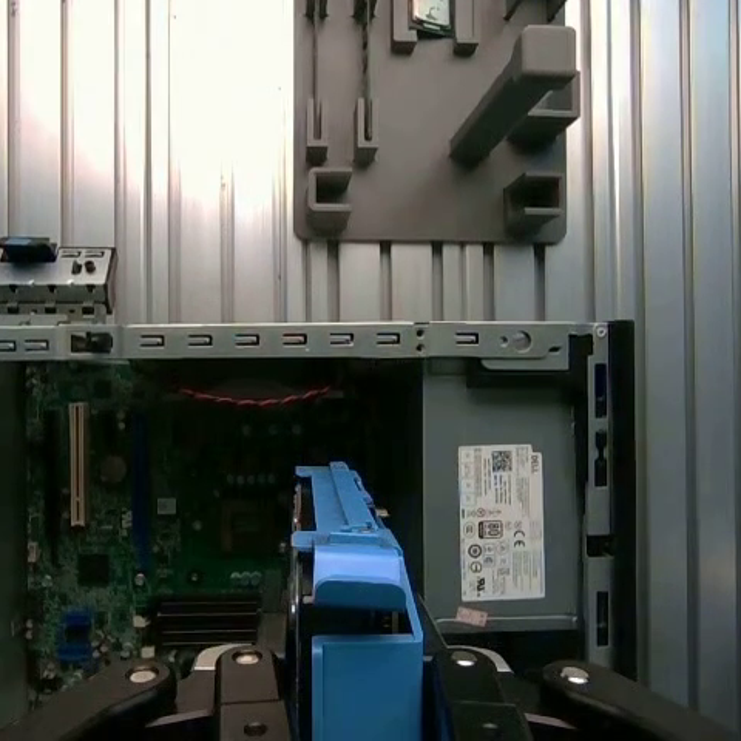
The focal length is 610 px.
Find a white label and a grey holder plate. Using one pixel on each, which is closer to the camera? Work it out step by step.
White label: at (502, 548), depth ≈ 30.5 cm
Grey holder plate: at (496, 84), depth ≈ 36.3 cm
Compare the depths: 30.5 < 36.3
Closer: white label
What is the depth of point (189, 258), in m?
0.459
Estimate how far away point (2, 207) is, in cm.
45.4
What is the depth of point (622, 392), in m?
0.297
